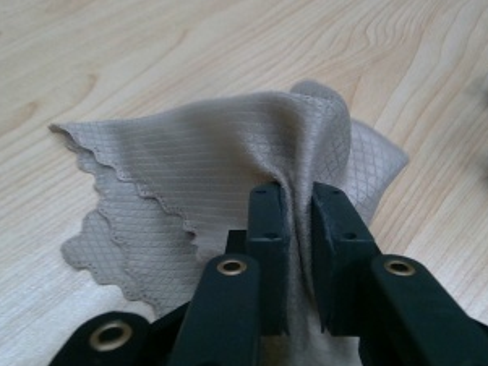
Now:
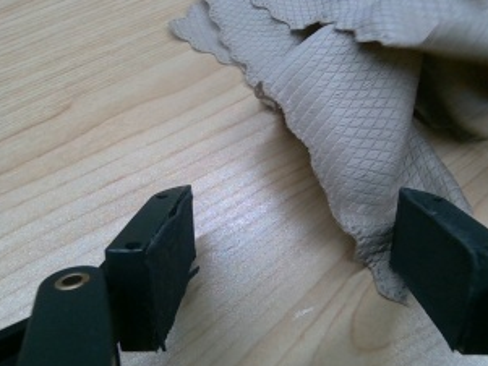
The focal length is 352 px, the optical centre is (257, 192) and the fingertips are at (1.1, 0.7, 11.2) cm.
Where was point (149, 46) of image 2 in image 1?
[43, 276]
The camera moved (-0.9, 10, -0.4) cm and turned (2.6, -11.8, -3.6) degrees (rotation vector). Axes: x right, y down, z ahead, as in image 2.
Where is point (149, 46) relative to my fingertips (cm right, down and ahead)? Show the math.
In image 1: (43, 276)
Lens distortion: small
With the camera's turn undone = (43, 276) rotated by (-2.6, 11.8, 3.6) degrees = (126, 274)
Parallax in y = 274 − 46 = 228 px
Pixels from centre = 274 − 192 = 82 px
Depth = (focal length × move down − pixels from centre × move ahead) / parallax = (352 × 10 − 82 × (-0.4)) / 228 = (3520 − (-32.8)) / 228 = 3552.8 / 228 = 15.6 cm
Right of the camera = (x − centre x) × depth / focal length = (149 − 257) × 15.6 / 352 = -4.8 cm
Down from the camera = (y − centre y) × depth / focal length = (46 − 192) × 15.6 / 352 = -6.5 cm
Offset = (right, down, depth) − fingertips = (-4.8, -6.5, 15.6) − (1.1, 0.7, 11.2) = (-5.9, -7.2, 4.4) cm
Is that point where the fingertips would close? no
